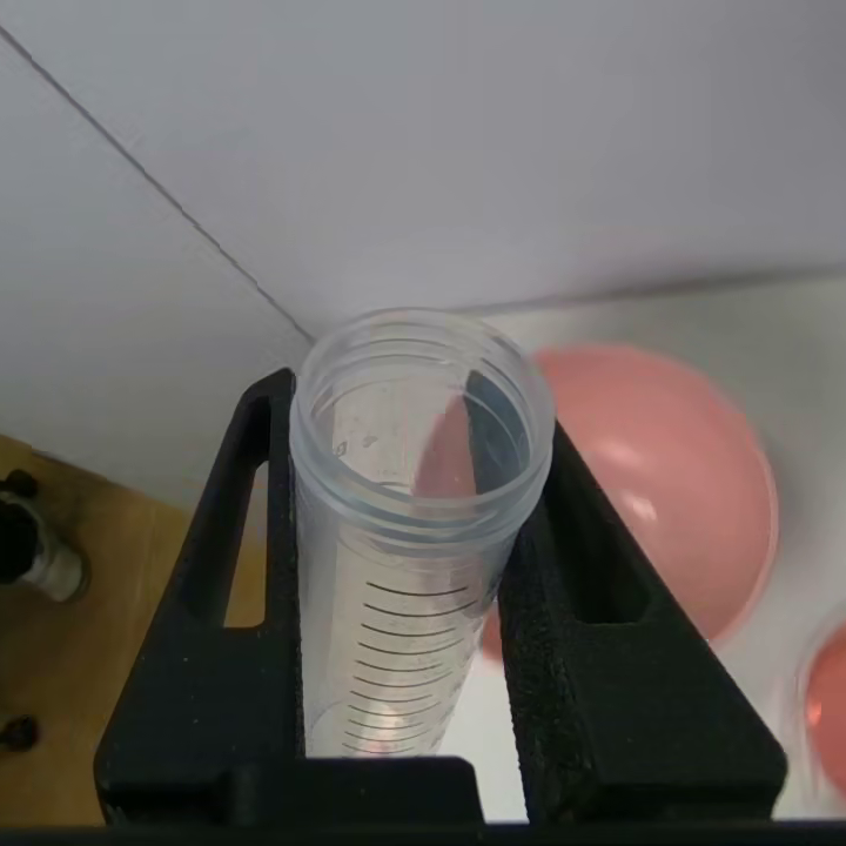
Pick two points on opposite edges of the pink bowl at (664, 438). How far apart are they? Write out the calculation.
Actual span ≈ 11.9 cm
Edge pixels: (603, 345), (761, 587)
Span in the image = √((761 − 603)² + (587 − 345)²) = 289 px
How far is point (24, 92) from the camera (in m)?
0.321
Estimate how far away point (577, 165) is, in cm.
32.9
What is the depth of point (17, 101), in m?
0.326
